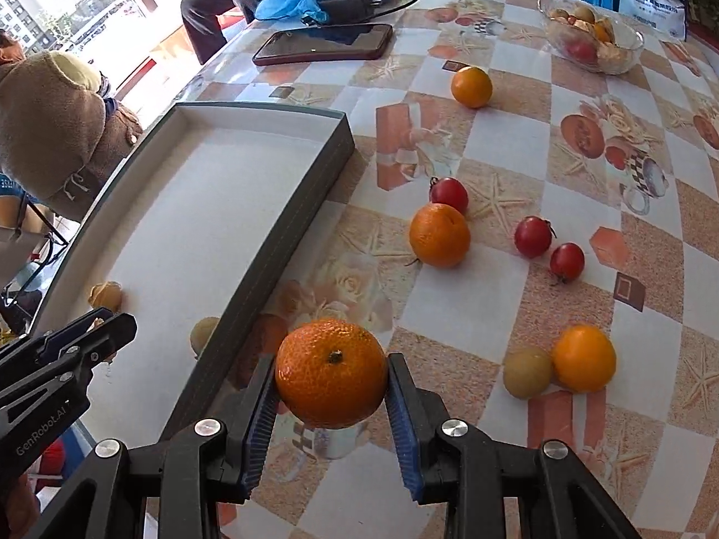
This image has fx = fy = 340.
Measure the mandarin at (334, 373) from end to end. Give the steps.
True span ≈ 3.5 cm
Edges: (274, 373), (387, 373)
Span in pixels = 387 - 274 = 113 px
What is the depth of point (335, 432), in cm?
17.2
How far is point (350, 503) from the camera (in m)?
0.153
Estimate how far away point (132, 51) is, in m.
1.499
